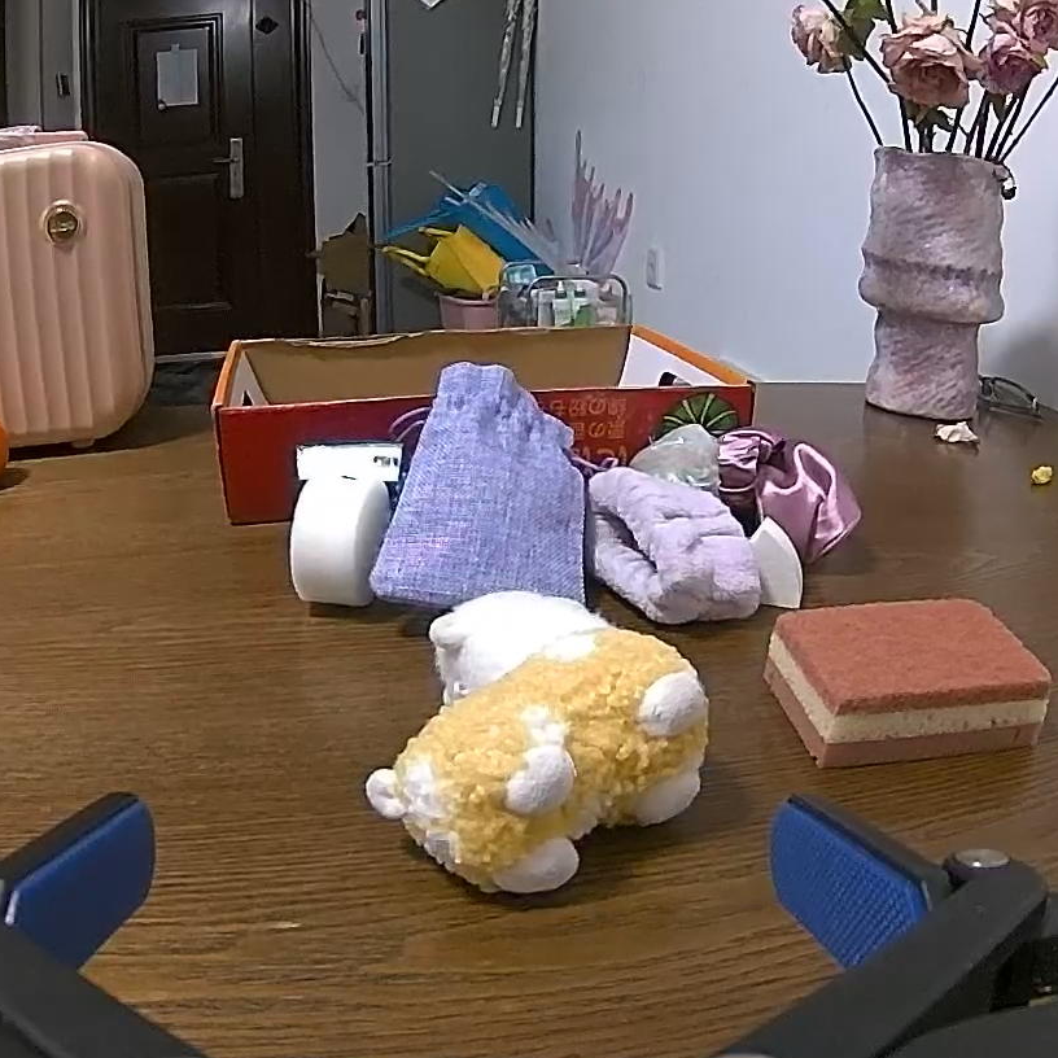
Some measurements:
Operator: With respect to the lilac towel at pixel (676, 555), what is the relative position of the purple satin scrunchie at pixel (777, 479) along the camera's left/right, up/down and forward/back axes? Measure in millimeters.
Robot: 71 millimetres right, 41 millimetres up, 73 millimetres forward.
Operator: Quick check: is the lilac towel at pixel (676, 555) less than 200 millimetres wide?
Robot: Yes.
